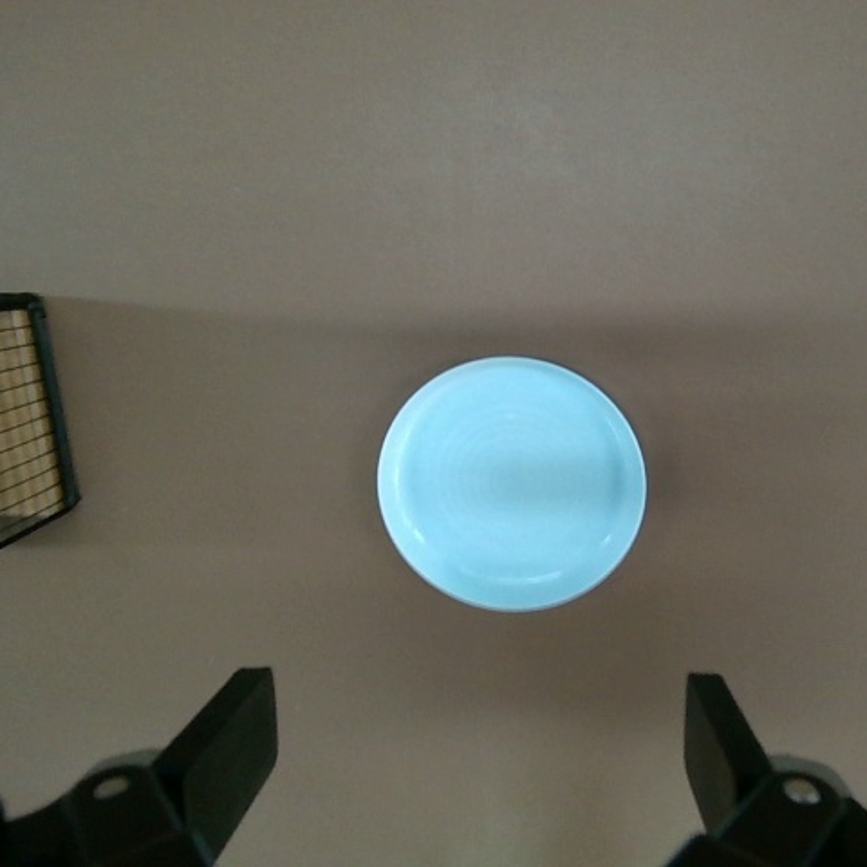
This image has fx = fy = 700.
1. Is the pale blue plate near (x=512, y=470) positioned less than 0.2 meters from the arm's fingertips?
No
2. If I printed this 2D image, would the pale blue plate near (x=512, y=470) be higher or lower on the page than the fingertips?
Higher
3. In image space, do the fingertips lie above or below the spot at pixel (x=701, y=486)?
Below
